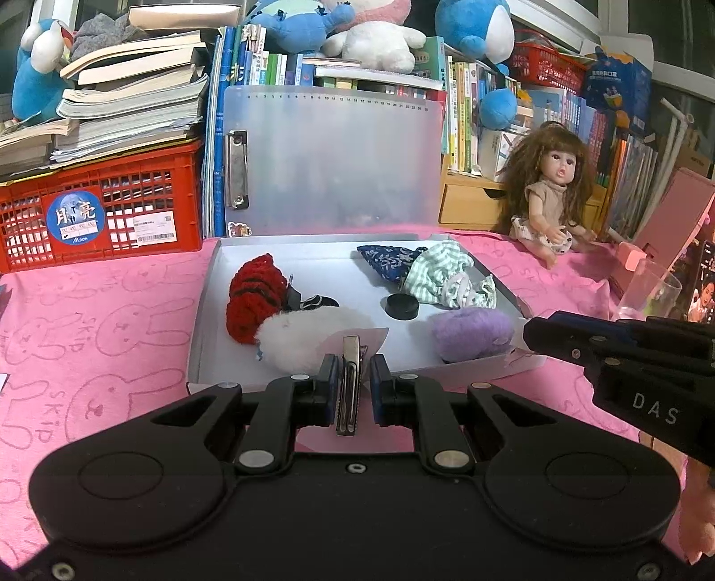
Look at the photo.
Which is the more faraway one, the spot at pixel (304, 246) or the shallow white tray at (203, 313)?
The spot at pixel (304, 246), I'd say.
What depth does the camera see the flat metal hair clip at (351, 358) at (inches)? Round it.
I'd say 6 inches.
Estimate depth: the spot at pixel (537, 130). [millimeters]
It's 504 millimeters away.
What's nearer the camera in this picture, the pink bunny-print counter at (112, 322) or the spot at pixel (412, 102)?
The pink bunny-print counter at (112, 322) sits closer.
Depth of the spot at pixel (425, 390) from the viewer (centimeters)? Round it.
I'd estimate 9 centimeters.
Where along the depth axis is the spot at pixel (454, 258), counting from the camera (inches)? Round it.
The camera is 13 inches from the spot at pixel (454, 258).
